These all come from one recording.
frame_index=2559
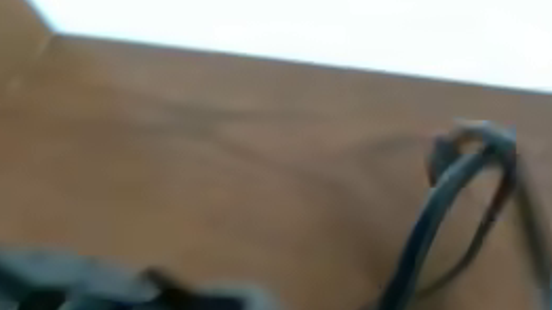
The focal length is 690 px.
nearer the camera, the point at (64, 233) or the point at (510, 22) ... The point at (510, 22).
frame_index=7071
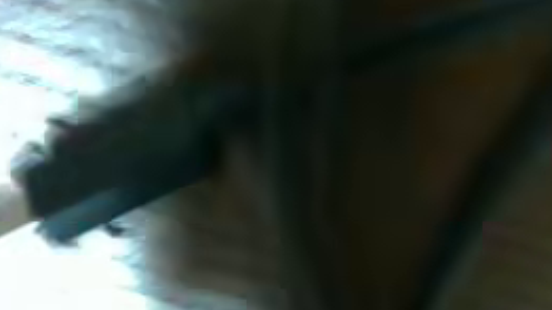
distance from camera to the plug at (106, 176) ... 8.1 centimeters.
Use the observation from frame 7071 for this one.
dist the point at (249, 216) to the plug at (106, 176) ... 1.7 centimeters.
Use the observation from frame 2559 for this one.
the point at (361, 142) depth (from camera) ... 64.1 centimeters.
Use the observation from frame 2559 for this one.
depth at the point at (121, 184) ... 73.1 centimeters.
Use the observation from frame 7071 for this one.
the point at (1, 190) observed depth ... 8.5 centimeters.
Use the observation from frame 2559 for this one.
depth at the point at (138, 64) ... 84.8 centimeters.
